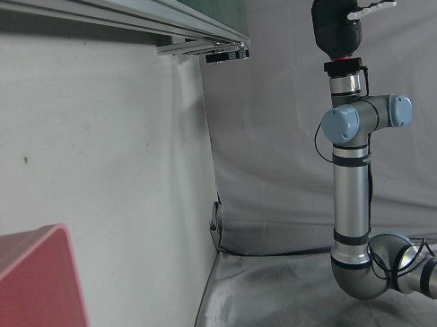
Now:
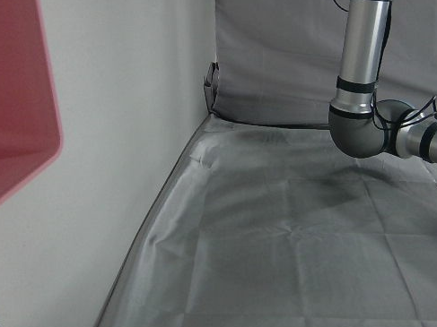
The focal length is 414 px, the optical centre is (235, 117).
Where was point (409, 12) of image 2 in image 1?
[388, 135]
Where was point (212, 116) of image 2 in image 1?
[220, 255]
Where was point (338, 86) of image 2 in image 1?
[336, 239]
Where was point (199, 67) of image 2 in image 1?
[204, 215]
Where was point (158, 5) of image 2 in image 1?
[165, 193]
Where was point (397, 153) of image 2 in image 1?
[400, 290]
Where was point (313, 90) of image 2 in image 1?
[313, 215]
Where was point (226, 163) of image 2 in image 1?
[241, 314]
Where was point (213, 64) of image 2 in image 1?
[215, 203]
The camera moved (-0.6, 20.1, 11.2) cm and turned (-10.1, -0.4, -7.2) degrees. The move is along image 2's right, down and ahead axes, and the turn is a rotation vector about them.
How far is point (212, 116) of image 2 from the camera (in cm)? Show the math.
Match in image 1: (220, 255)
Lens distortion: small
With the camera's turn undone = (220, 255) rotated by (10.1, 0.4, 7.2) degrees = (211, 175)
Parallax in y = 175 - 116 = 59 px
Pixels from centre = 175 - 117 = 58 px
Depth = (focal length * move down - pixels from centre * move ahead) / parallax = (414 * 20.1 - 58 * 11.2) / 59 = (8321.4 - 649.6) / 59 = 7671.8 / 59 = 130.0 cm
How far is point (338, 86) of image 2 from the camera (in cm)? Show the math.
Match in image 1: (336, 239)
Lens distortion: small
With the camera's turn undone = (336, 239) rotated by (10.1, 0.4, 7.2) degrees = (324, 174)
Parallax in y = 174 - 86 = 88 px
Pixels from centre = 174 - 117 = 57 px
Depth = (focal length * move down - pixels from centre * move ahead) / parallax = (414 * 20.1 - 57 * 11.2) / 88 = (8321.4 - 638.4) / 88 = 7683 / 88 = 87.3 cm
